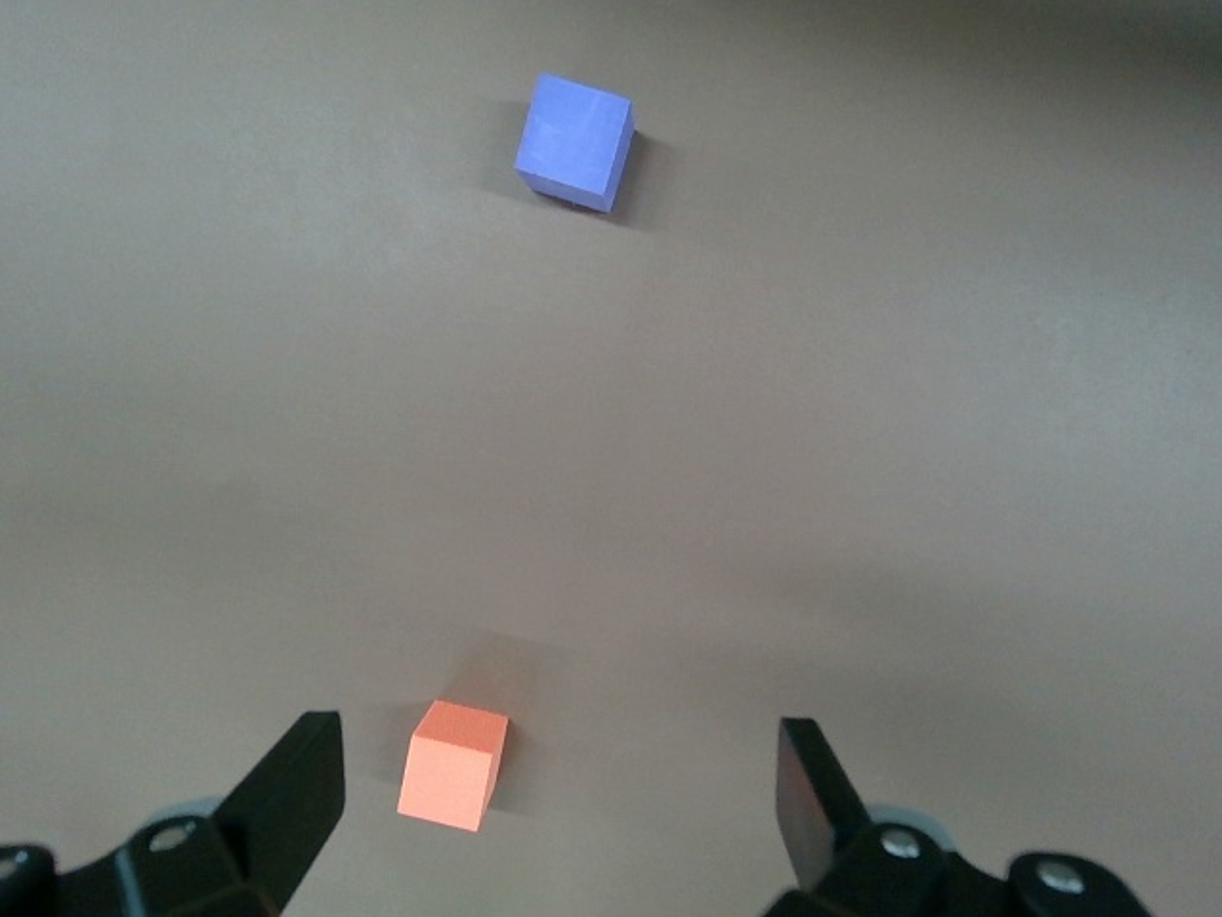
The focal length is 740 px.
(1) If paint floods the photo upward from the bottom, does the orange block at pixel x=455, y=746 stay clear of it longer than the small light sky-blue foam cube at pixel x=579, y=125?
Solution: no
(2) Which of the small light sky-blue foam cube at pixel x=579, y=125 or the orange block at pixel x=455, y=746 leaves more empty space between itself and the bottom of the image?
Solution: the small light sky-blue foam cube
